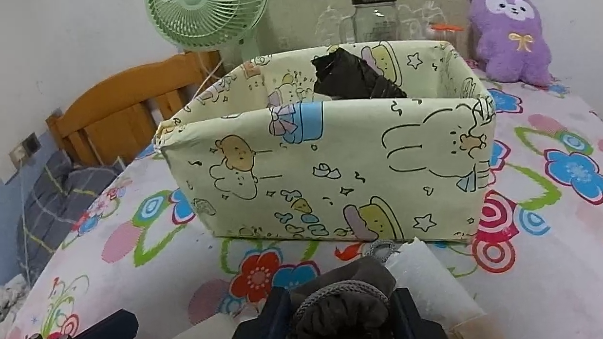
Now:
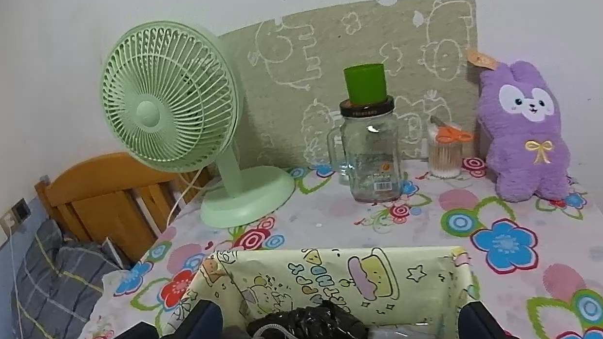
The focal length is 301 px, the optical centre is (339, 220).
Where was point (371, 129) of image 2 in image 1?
[377, 13]
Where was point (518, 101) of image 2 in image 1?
[502, 5]
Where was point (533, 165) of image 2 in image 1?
[516, 51]
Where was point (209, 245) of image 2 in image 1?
hidden
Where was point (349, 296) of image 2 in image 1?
hidden
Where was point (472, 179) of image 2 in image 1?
hidden
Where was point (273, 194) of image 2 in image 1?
hidden
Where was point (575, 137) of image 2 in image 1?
[560, 52]
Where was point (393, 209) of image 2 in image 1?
hidden
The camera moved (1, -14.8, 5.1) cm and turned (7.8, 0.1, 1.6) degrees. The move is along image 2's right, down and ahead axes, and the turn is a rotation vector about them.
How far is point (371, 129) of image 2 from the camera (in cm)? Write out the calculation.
In image 1: (377, 13)
Lens distortion: too large to triangulate
Estimated depth ~ 36.3 cm
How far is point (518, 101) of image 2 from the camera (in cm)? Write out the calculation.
In image 1: (502, 5)
Lens distortion: too large to triangulate
Estimated depth ~ 34.3 cm
